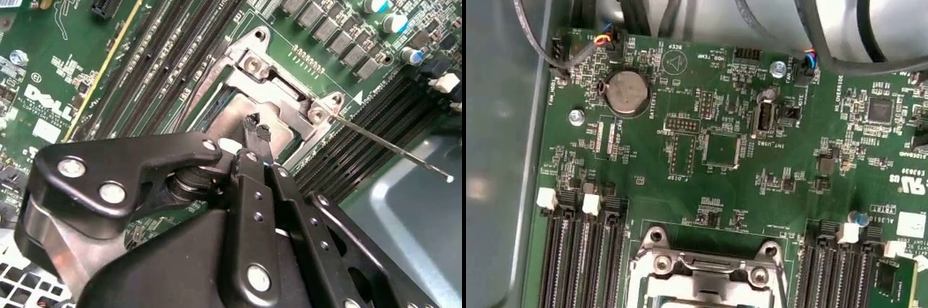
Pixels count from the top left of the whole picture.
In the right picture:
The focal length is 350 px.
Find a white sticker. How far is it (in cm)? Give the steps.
Location: (912, 224)
Edges: (897, 223), (925, 226)
Size in pixels = sqrt((925 - 897)^2 + (226 - 223)^2) = 28 px
Physical size ≈ 1.4 cm
Distance from the camera = focal length * physical size / size in pixels = 350 * 1.4 / 28 = 17.5 cm
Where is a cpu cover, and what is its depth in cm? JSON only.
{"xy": [707, 267], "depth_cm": 16.6}
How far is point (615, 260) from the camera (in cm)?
16.9
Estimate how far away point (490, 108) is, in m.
0.13
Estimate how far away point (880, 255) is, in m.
0.16
